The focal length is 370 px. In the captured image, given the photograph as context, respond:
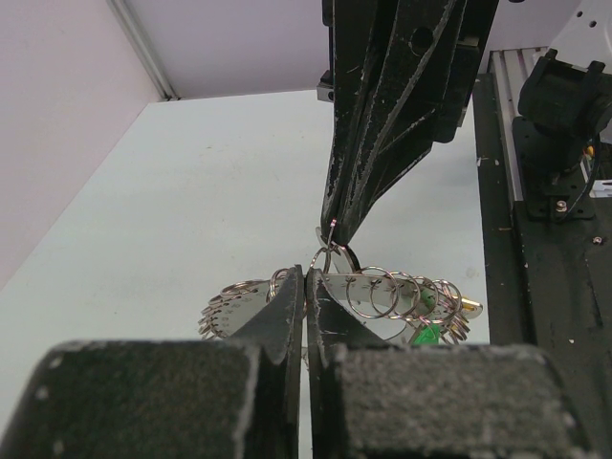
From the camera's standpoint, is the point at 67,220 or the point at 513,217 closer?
the point at 513,217

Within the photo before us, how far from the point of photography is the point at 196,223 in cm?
58.7

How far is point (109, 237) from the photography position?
612 mm

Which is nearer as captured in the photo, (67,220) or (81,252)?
(81,252)

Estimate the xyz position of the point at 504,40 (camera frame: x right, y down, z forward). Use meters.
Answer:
(0.361, -0.354, 0.683)

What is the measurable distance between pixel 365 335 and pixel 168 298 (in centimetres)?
47.5

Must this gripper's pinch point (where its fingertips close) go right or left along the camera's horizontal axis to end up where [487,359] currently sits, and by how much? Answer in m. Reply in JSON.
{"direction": "right", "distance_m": 0.018}

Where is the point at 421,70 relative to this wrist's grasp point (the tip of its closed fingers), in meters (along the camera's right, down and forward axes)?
(0.045, -0.080, -0.007)

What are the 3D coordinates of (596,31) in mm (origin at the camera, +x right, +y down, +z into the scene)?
(280, -196, 361)

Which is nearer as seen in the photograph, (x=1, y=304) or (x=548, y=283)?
(x=548, y=283)

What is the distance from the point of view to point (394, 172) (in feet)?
0.586

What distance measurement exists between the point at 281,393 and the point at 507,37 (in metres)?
0.821

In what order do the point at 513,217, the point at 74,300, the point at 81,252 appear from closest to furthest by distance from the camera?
the point at 513,217
the point at 74,300
the point at 81,252

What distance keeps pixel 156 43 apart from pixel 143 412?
3.180 ft

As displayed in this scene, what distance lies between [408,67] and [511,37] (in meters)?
0.697

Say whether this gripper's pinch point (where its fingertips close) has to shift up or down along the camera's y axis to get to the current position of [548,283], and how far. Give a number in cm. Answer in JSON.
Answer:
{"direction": "down", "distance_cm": 3.7}

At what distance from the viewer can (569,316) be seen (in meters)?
0.372

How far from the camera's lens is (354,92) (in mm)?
146

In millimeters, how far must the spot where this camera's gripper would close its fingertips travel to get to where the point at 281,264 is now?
353

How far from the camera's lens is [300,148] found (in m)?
0.643

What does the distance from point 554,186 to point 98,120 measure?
2.635ft

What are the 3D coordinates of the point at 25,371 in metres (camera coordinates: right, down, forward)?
(-0.371, 0.182, 0.484)

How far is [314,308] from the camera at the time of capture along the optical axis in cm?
10.3

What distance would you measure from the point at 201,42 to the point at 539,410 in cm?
92.3

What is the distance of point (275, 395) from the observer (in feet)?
0.164

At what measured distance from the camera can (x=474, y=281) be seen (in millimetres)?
426

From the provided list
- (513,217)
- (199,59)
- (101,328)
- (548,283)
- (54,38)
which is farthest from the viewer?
(199,59)
